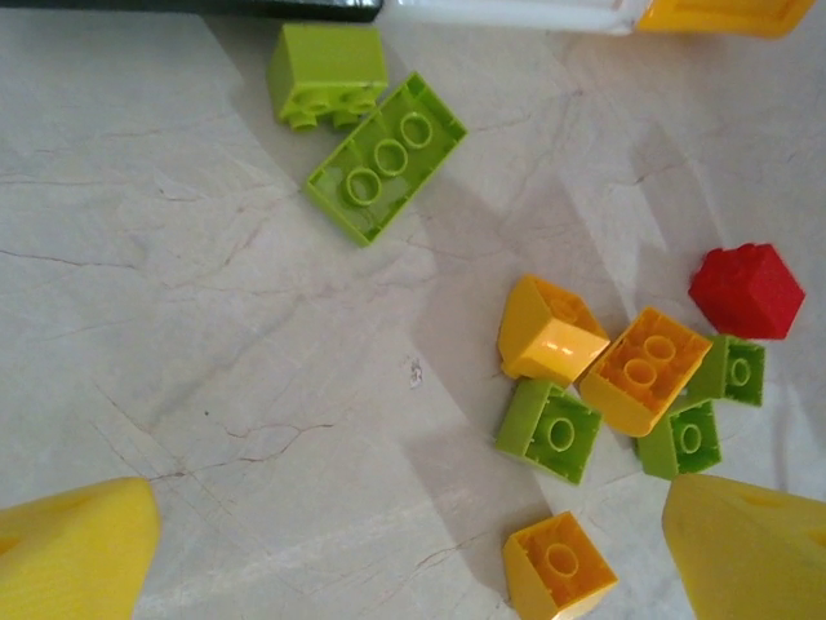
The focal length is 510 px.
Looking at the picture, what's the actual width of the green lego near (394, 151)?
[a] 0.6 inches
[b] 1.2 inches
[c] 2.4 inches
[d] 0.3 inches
b

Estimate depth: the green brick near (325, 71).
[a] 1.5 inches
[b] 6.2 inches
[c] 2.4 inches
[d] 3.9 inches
b

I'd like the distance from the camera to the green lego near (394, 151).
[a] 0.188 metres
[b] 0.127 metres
a

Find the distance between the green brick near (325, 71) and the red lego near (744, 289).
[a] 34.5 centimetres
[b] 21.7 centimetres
b

